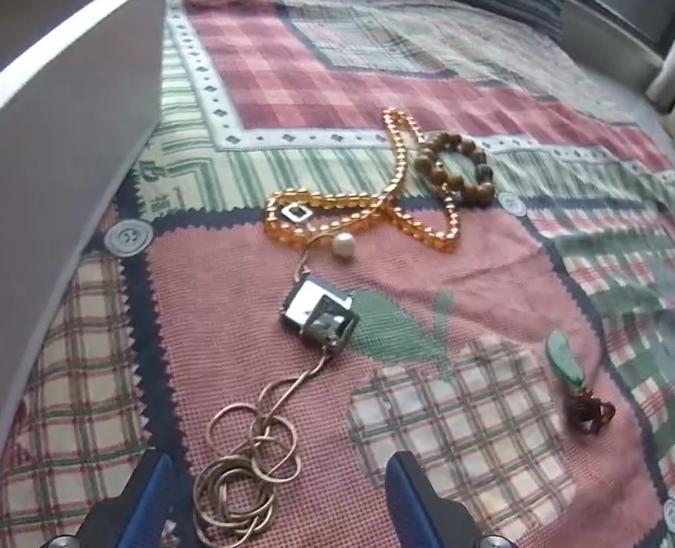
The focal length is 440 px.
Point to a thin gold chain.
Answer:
(248, 471)

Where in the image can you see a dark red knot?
(589, 413)

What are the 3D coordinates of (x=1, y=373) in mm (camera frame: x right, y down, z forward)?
(-115, 31, 119)

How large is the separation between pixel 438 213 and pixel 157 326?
0.174 m

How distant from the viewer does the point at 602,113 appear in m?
0.542

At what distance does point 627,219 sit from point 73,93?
0.432 m

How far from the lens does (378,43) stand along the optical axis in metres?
0.416

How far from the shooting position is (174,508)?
12.9 centimetres

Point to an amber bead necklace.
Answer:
(396, 194)

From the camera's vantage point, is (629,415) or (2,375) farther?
(629,415)

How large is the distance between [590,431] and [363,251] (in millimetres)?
153

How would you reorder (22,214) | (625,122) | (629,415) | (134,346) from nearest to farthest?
(22,214)
(134,346)
(629,415)
(625,122)

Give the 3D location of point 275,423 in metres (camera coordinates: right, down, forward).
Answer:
(-0.023, 0.056, 0.160)

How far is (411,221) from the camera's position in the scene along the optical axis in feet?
0.812

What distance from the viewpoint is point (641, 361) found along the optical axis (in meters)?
0.247

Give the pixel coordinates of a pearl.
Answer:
(343, 246)

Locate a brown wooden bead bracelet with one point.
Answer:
(453, 169)

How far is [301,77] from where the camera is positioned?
12.89 inches

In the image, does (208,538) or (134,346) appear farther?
(134,346)

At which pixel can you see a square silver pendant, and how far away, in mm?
(318,316), 185 mm

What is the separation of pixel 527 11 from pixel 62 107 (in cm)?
80.2

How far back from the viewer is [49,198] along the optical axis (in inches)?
5.35

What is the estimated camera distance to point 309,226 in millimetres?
222
